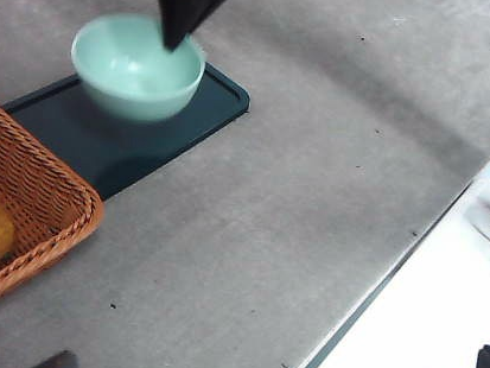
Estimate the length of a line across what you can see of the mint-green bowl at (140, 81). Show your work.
Real size ≈ 12.8 cm
Edges: (74, 38), (193, 96)
Size in the image = √((193 - 74)² + (96 - 38)²) = 132 px
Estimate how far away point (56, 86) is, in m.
0.611
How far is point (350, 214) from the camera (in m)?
0.587
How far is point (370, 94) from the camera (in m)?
0.729
